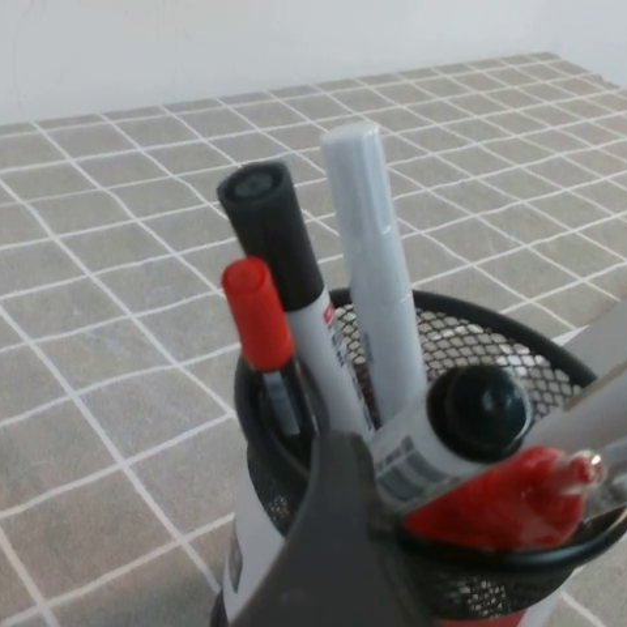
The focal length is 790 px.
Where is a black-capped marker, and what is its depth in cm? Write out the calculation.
Pixel: (477, 412)
Opposite edges: (426, 396), (472, 476)
Size in pixels = √((472 − 426)² + (476 − 396)²) = 92 px
Physical size ≈ 1.4 cm
Depth = focal length × physical size ÷ size in pixels = 790 × 1.4 ÷ 92 = 12.0 cm
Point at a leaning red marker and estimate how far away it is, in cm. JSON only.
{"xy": [490, 502], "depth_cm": 13.0}
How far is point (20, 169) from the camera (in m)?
0.460
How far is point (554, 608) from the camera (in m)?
0.254
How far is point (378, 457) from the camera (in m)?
0.136
